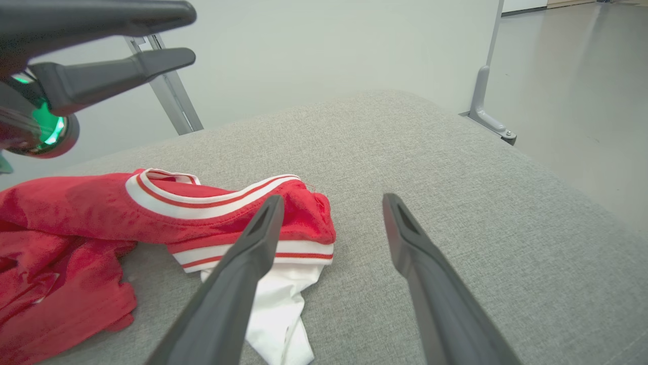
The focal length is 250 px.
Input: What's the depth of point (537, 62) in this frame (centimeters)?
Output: 150.5 centimeters
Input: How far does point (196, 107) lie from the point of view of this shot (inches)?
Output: 27.9 inches
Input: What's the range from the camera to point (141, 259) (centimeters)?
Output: 21.3 centimeters
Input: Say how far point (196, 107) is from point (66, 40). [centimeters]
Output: 68.3 centimeters
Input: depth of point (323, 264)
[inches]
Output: 7.0 inches
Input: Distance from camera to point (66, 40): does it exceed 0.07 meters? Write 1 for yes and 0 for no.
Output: 1
